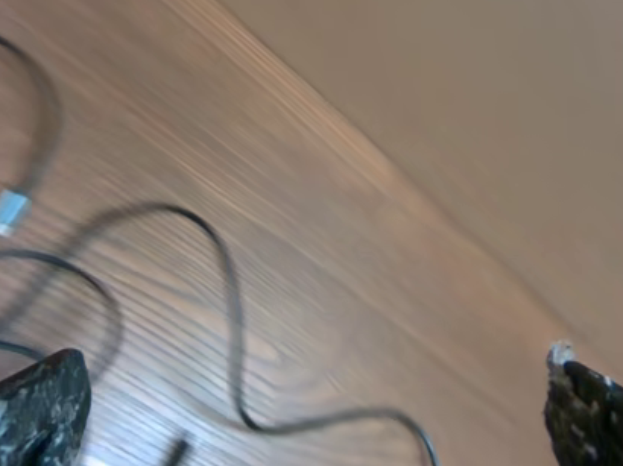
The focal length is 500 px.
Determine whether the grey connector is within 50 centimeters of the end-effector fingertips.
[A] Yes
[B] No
[A] Yes
